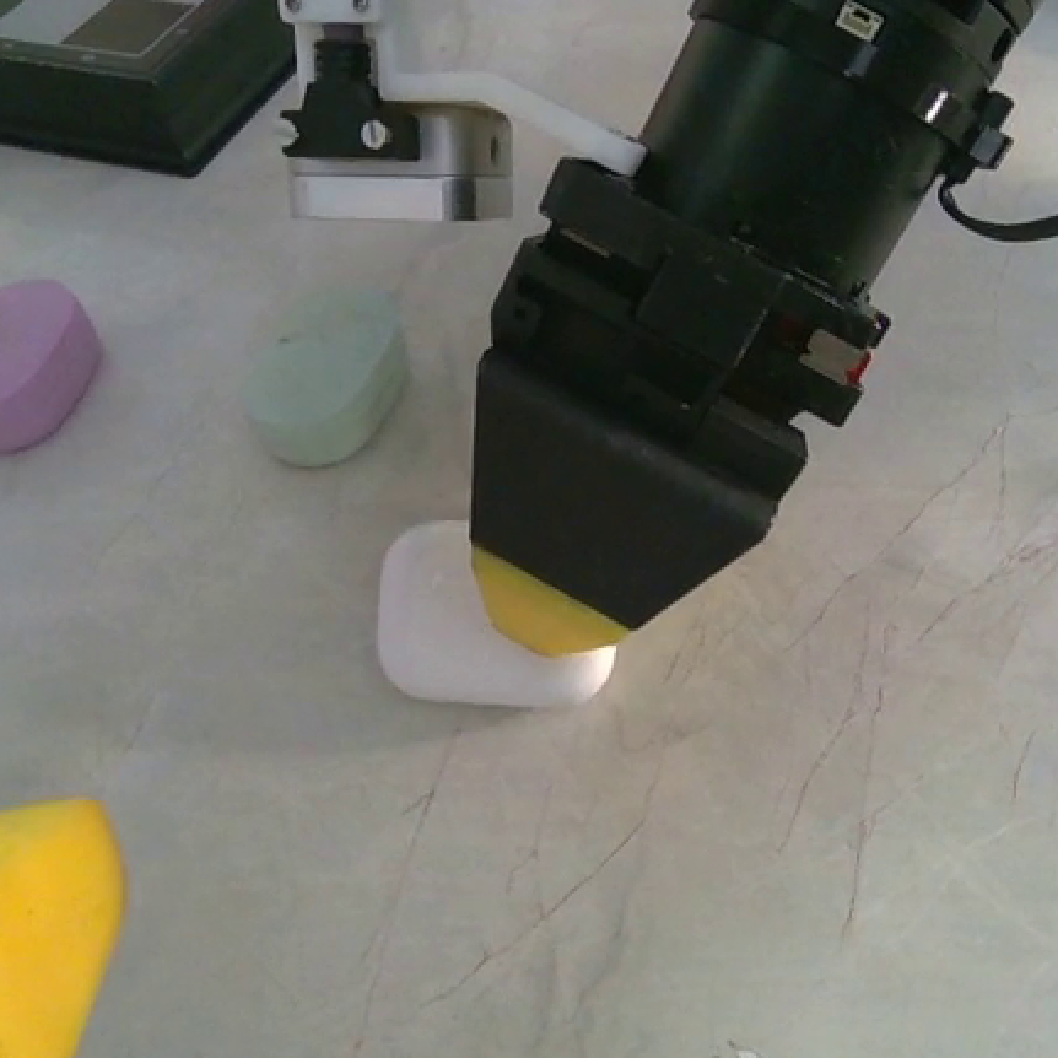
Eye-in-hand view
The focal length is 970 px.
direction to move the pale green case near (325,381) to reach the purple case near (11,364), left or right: left
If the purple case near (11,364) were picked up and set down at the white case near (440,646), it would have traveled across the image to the right.
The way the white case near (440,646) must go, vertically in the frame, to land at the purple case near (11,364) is up.
